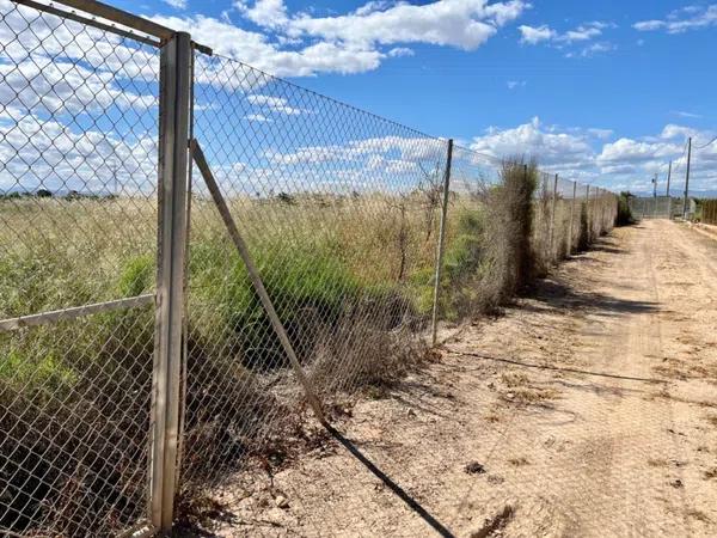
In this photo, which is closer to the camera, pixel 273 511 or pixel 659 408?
pixel 273 511

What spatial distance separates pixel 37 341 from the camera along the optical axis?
11.9 feet

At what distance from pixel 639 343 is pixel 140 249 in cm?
641

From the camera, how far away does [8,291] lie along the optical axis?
3.72m

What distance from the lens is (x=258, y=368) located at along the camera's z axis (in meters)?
5.12

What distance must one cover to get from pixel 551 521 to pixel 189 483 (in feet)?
6.56

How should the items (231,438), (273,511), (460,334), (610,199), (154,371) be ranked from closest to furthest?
(154,371) < (273,511) < (231,438) < (460,334) < (610,199)

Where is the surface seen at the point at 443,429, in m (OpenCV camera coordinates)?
(0.66, 1.23, 4.69)

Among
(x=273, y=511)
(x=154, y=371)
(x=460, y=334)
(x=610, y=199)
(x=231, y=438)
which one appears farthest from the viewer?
(x=610, y=199)

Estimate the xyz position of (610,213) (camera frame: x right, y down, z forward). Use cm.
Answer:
(1405, -310, 3416)

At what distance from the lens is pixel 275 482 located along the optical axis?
3.69 metres

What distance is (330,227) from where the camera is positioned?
15.4ft

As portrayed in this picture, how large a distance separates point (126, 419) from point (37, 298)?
0.93m

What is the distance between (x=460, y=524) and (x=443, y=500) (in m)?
0.26

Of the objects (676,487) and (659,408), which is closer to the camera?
(676,487)

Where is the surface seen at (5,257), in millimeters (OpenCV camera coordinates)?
(-1894, -61, 3279)

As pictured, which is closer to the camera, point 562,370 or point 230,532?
point 230,532

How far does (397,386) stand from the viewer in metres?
5.57

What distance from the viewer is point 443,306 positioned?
8047 mm

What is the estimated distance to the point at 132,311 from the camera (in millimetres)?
4250

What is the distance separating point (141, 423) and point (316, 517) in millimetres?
1244

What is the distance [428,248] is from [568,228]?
39.9 ft

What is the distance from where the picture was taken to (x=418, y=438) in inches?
177
